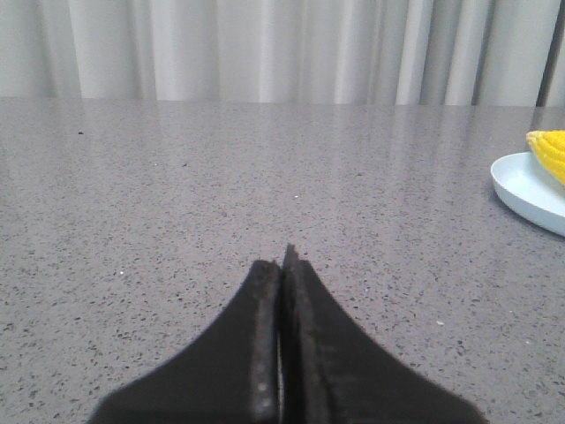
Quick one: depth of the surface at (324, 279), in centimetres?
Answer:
The surface at (324, 279) appears at a camera distance of 28.1 centimetres.
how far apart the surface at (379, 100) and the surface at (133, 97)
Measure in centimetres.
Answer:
distance from the surface at (379, 100) to the surface at (133, 97) is roughly 43.7 centimetres
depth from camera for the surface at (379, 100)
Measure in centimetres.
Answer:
The distance from the camera to the surface at (379, 100) is 77.7 centimetres.
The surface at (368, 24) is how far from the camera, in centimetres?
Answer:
Looking through the camera, the surface at (368, 24) is about 71.7 centimetres away.
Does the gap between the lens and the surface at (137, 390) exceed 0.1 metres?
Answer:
no
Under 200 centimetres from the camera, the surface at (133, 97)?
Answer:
yes
